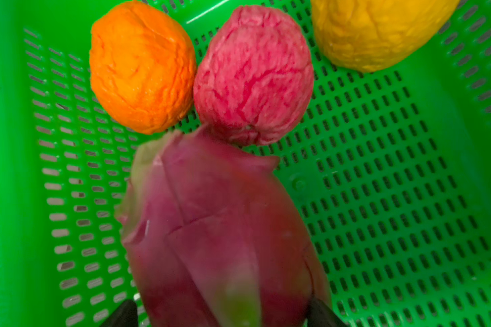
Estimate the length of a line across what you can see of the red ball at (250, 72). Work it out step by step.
Physical size ≈ 6.1 cm
Edges: (207, 52), (309, 100)
Size in pixels = √((309 - 207)² + (100 - 52)²) = 113 px
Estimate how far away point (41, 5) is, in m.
0.135
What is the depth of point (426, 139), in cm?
14.0
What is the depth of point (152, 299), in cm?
7.6
